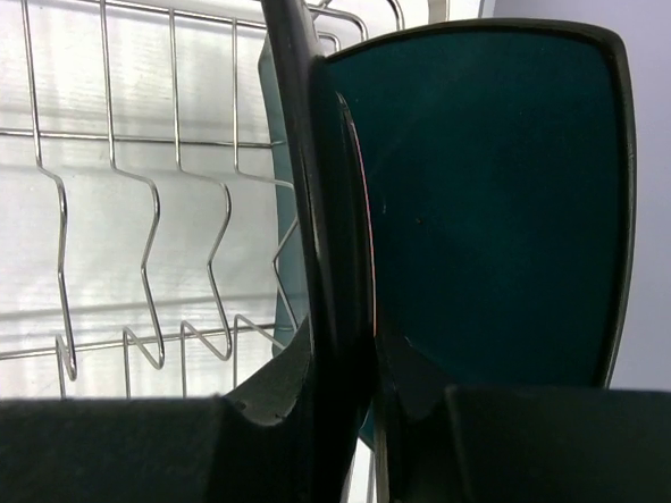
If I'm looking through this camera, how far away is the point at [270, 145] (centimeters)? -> Roughly 27.2 centimeters.
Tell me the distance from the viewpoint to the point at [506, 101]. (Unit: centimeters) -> It's about 14.1 centimeters away.
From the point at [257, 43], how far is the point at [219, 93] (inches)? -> I'd say 1.4 inches.
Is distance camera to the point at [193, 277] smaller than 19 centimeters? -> No
